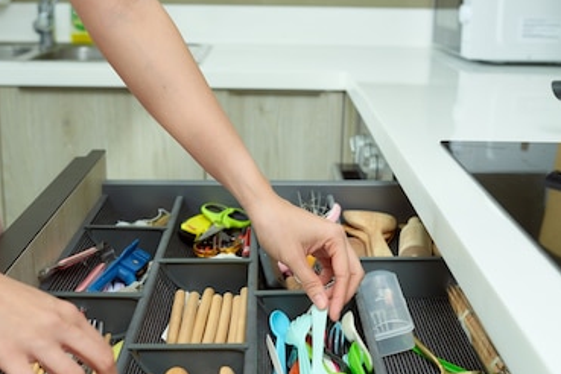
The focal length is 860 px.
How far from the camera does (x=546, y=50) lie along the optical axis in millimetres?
2093

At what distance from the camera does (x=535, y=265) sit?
2.21 ft

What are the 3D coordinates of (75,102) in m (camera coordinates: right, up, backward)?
(-0.49, 0.20, -2.05)

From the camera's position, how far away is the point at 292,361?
0.86 m

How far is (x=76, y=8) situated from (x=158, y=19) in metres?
0.09

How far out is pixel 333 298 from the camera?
0.81 meters

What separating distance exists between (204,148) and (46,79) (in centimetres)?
122

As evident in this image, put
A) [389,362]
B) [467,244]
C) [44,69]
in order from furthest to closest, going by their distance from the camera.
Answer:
[44,69] > [389,362] > [467,244]

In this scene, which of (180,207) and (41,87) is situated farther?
(41,87)

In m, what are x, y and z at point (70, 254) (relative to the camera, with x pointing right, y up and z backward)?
(-0.26, -0.08, -1.06)

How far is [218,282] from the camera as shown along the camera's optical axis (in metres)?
1.01

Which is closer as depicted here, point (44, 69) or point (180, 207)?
point (180, 207)

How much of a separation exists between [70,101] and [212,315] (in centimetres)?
126

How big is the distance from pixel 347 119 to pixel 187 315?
1197 mm

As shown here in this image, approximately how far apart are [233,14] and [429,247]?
1.64m

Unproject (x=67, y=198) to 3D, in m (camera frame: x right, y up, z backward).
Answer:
(-0.27, -0.01, -1.09)

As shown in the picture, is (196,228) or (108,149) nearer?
(196,228)

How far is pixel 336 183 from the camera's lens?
4.03 ft

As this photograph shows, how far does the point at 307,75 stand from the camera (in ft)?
6.65

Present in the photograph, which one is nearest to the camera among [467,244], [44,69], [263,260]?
[467,244]

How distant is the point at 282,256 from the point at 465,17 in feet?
4.73

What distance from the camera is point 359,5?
261 cm

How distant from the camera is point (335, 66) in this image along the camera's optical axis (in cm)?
212
